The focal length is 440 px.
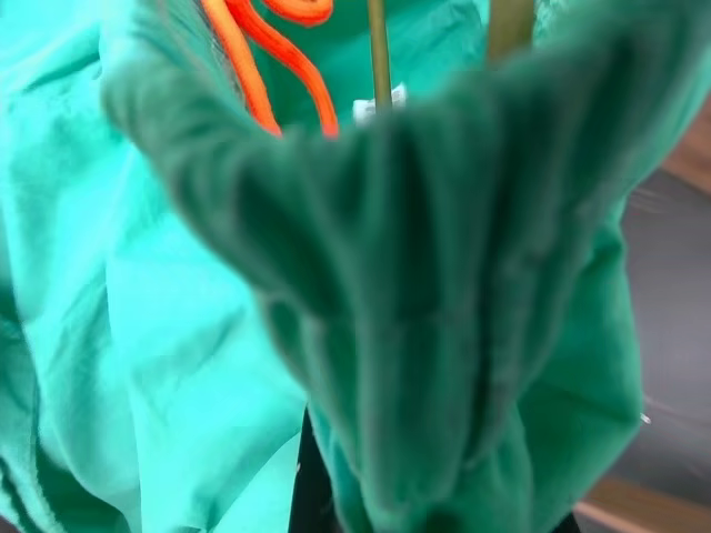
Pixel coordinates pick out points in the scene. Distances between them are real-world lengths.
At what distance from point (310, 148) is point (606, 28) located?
0.198 ft

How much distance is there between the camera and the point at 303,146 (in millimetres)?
71

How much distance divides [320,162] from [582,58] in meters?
0.055

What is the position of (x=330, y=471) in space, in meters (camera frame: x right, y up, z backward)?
(-0.003, -0.031, -0.065)

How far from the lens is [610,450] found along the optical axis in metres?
0.079

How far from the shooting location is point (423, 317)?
68mm

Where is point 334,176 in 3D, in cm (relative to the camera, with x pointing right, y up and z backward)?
(-0.2, 1.4, -6.9)

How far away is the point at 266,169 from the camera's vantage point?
0.070m

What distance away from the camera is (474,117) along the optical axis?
7.1cm

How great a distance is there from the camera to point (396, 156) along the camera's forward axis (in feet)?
0.226

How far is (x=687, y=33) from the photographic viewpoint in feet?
0.264

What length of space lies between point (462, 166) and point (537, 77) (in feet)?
0.085

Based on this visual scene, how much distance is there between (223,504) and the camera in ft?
0.346

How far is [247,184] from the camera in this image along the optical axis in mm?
69

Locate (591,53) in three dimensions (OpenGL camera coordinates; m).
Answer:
(0.045, 0.040, -0.081)
